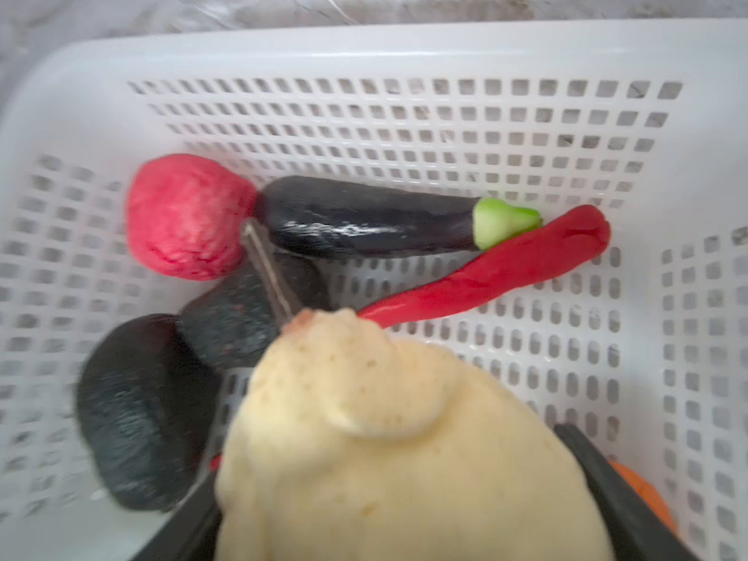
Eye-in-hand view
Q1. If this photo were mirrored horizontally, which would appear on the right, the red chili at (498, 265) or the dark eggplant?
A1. the dark eggplant

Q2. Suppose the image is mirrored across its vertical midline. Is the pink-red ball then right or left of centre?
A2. right

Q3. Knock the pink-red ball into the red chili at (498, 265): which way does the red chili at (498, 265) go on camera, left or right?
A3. right

